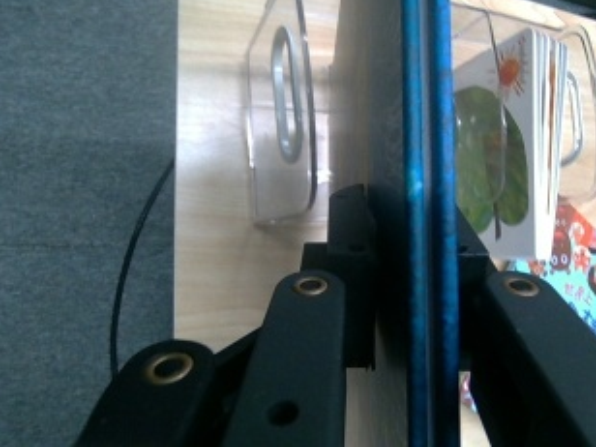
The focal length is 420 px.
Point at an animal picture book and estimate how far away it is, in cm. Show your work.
Pixel: (507, 136)
Edges: (498, 256), (513, 36)
Apparent size = sqrt((513 - 498)^2 + (256 - 36)^2) = 221 px
Actual size: about 16.7 cm
Distance from the camera = focal length * actual size / apparent size = 420 * 16.7 / 221 = 31.7 cm
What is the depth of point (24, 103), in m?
0.827
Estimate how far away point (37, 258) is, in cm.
81.8
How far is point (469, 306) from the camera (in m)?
0.080
